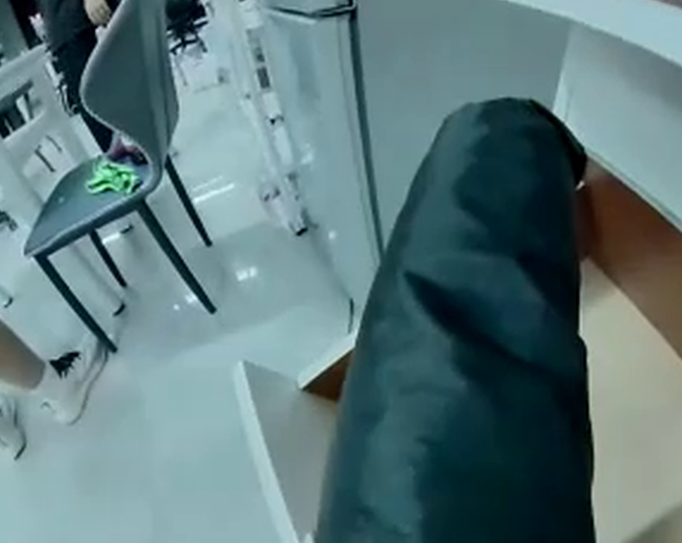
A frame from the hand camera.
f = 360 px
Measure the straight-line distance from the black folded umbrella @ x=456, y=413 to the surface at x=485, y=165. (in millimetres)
82 millimetres
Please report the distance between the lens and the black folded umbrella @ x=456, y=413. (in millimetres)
74 millimetres
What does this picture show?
A long, dark fabric-covered object fills the foreground in front of an open white drawer or cabinet, with a grey chair holding a bright green item and a person's white shoes on a shiny floor to the left.
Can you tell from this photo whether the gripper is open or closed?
No, the gripper's fingers can't be clearly seen, so it isn't possible to tell.
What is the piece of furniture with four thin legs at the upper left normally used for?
It is normally used for sitting on.
